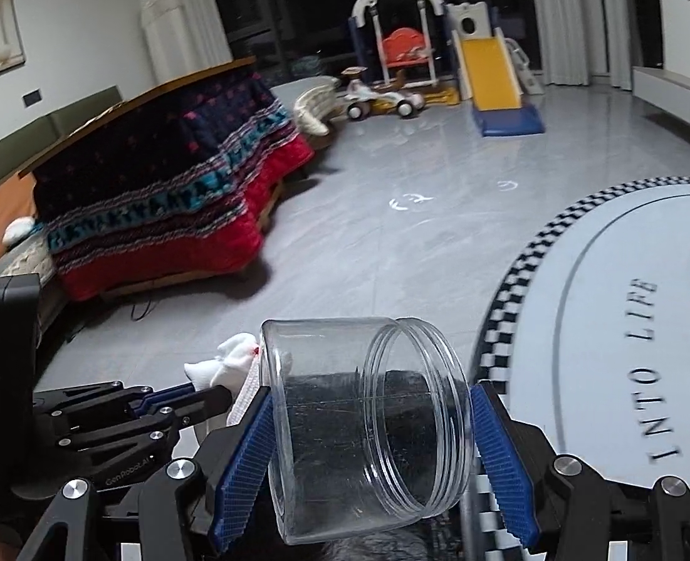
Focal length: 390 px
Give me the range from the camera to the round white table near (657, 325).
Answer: 22.8 cm
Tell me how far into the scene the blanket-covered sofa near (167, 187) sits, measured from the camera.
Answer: 98.5 cm
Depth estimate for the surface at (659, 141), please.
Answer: 147.2 cm
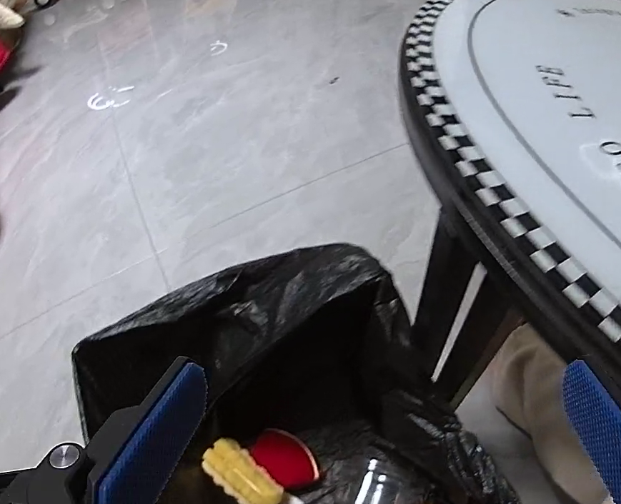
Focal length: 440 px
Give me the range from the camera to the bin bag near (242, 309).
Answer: 41.4 cm
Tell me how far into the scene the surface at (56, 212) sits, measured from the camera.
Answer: 82.7 cm
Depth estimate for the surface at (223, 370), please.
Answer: 42.9 cm
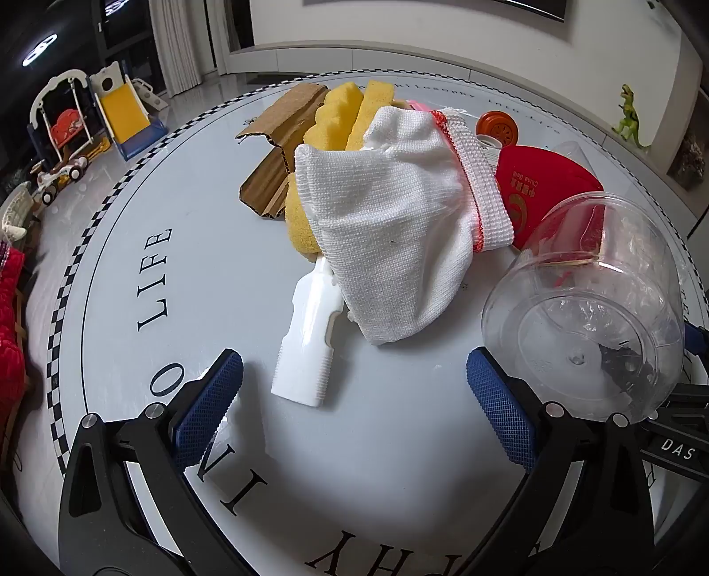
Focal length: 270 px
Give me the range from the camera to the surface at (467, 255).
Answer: 9.8 cm
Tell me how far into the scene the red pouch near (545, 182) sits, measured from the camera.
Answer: 10.6 cm
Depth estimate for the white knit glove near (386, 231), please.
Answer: 8.4 cm
